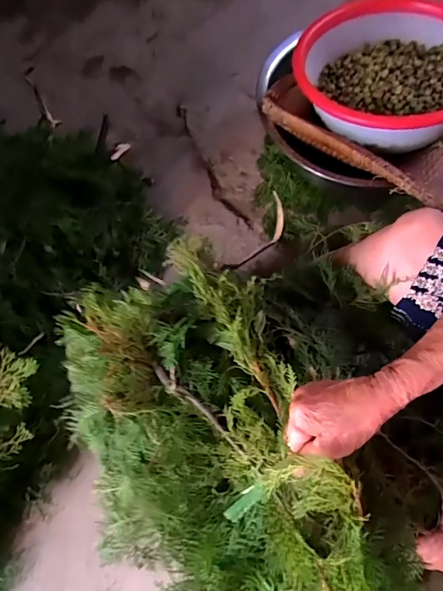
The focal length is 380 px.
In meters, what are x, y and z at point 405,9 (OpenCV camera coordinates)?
(0.380, -0.568, 0.756)

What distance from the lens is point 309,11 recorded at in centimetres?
117.4

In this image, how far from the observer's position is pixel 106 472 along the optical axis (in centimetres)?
40.5

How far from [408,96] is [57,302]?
0.781 meters

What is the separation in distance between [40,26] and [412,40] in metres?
1.141

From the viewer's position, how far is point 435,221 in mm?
428

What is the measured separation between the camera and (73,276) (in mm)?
853

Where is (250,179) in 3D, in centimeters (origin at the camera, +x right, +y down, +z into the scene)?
(8.5, -26.7, 93.0)

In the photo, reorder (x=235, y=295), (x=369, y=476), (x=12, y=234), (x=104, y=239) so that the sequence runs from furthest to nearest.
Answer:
(x=104, y=239)
(x=12, y=234)
(x=235, y=295)
(x=369, y=476)

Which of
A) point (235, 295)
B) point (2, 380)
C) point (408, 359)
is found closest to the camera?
point (408, 359)

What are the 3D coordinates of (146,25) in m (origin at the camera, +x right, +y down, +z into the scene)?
(-0.187, -0.755, 1.196)

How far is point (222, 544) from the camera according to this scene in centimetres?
35.9

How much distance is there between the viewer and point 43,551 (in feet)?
2.344

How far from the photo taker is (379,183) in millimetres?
672

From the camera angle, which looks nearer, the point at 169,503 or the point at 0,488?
the point at 169,503

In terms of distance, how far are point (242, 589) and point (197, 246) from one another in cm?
48.1

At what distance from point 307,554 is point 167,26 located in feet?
4.283

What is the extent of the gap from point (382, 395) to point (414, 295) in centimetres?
20.2

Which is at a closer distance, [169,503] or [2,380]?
[169,503]

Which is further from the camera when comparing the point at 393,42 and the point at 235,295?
the point at 393,42

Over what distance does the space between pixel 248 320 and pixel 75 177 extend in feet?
1.816

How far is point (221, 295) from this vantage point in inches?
17.03

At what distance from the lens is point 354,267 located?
519 millimetres
